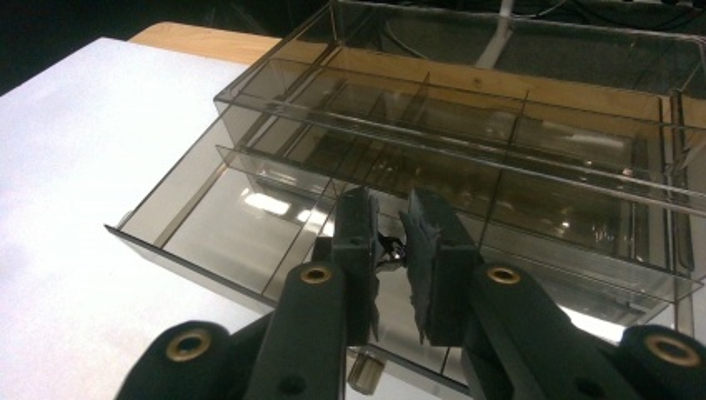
Work out how far point column 104, row 235 is from the camera's viewpoint.
[A] 0.276 m [B] 0.115 m [C] 0.178 m
[A]
Which of point column 170, row 379 and point column 535, row 255 is at the greater distance from the camera?
[A] point column 535, row 255 [B] point column 170, row 379
[A]
For this photo, is point column 543, row 80 or the small knob at column 362, row 372 closer to the camera?
[A] point column 543, row 80 [B] the small knob at column 362, row 372
[B]
Give me the range from the camera to point column 212, row 254.
[A] 0.376 m [B] 0.255 m [C] 0.172 m
[B]
Estimate the camera's range to point column 325, row 67.
[A] 0.162 m [B] 0.270 m
[B]
How far from the camera would you say point column 363, row 19 is?
[A] 0.261 m [B] 0.724 m [C] 0.157 m [D] 0.435 m
[A]
Now find how far the small knob at column 362, row 372 is from point column 543, row 80.
[A] 0.147 m [B] 0.206 m [C] 0.290 m [D] 0.104 m
[B]
